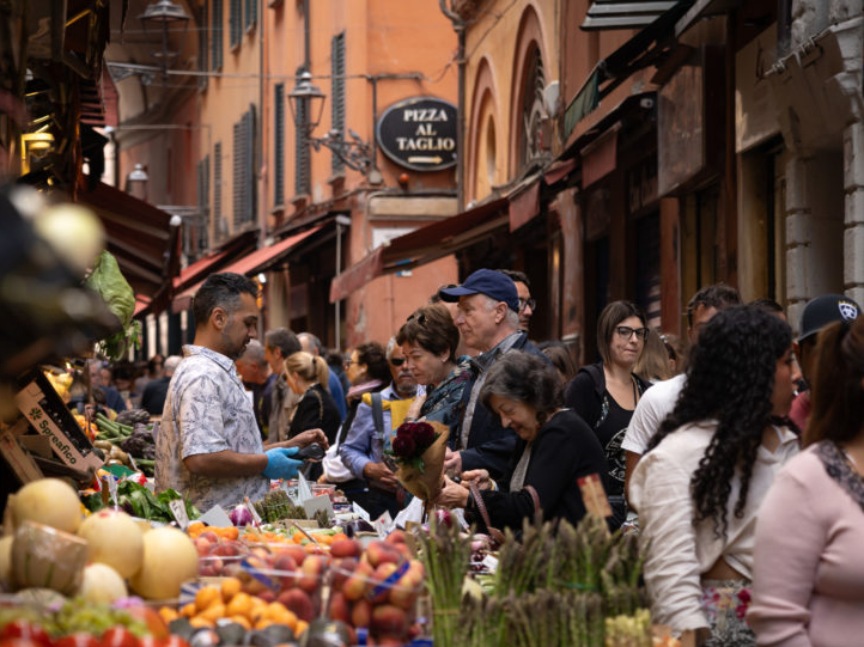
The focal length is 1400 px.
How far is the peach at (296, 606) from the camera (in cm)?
407.4
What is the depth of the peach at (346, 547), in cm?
425.0
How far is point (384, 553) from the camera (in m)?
3.984
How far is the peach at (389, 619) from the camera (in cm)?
384.4
